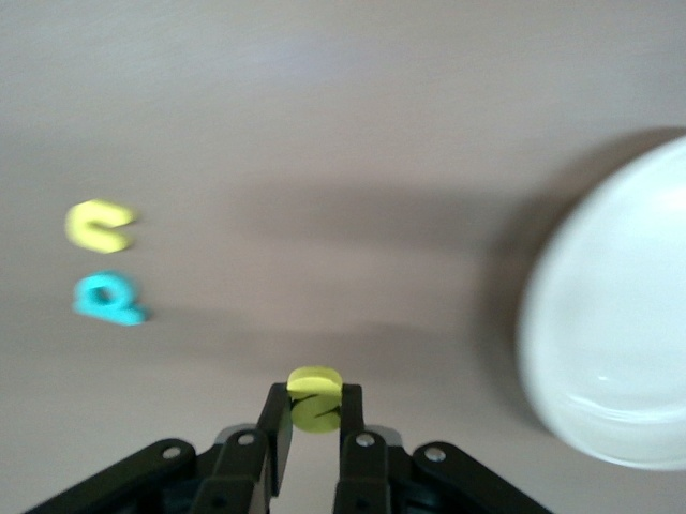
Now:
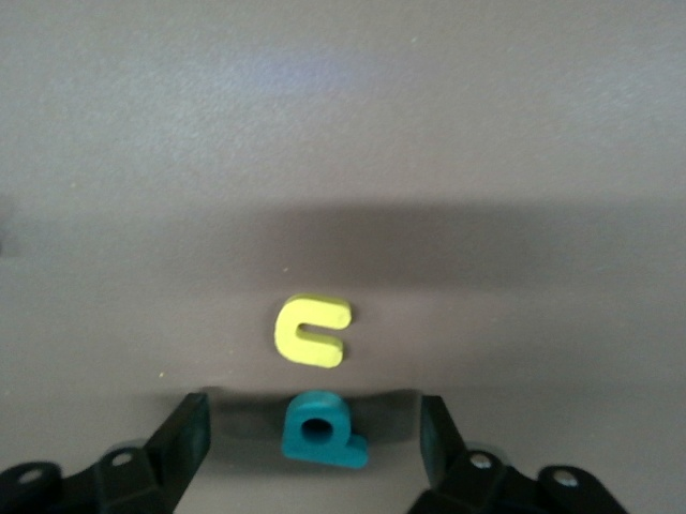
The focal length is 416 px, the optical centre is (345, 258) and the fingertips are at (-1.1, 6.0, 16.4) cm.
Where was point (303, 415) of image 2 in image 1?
[89, 284]
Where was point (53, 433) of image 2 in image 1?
out of view
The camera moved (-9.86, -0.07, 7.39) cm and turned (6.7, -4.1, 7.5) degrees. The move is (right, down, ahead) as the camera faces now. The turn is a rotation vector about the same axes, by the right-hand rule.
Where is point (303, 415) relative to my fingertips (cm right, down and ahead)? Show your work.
In image 1: (89, 284)
Lens distortion: small
With the camera's turn undone = (89, 284) rotated by (-6.7, 4.1, -7.5) degrees = (133, 362)
Shift in x = 133 − 303 = -170 px
Pixels from centre = 133 − 345 = -212 px
Depth = (focal length × move right − pixels from centre × move ahead) / shift = (416 × (-9.86) − (-212) × 7.39) / (-170) = (-4101.76 − (-1566.68)) / (-170) = -2535.08 / (-170) = 14.9 cm
Right of the camera = (x − centre x) × depth / focal length = (303 − 345) × 14.9 / 416 = -1.5 cm
Down from the camera = (y − centre y) × depth / focal length = (415 − 258) × 14.9 / 416 = 5.6 cm
Offset = (right, down, depth) − fingertips = (-1.5, 5.6, 14.9) − (-1.1, 6.0, 16.4) = (-0.4, -0.4, -1.5) cm
If I closed now, would that point be between the fingertips? yes
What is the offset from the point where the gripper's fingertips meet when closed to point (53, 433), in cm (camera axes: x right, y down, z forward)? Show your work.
In image 1: out of view, so can't triangulate
Depth by eye ≈ 15.6 cm
Right of the camera ≈ -11.1 cm
Down from the camera ≈ 6.6 cm
Offset = (right, down, depth) − fingertips = (-11.1, 6.6, 15.6) − (-1.1, 6.0, 16.4) = (-10.0, 0.6, -0.8) cm
If I closed now, would that point be between the fingertips? no
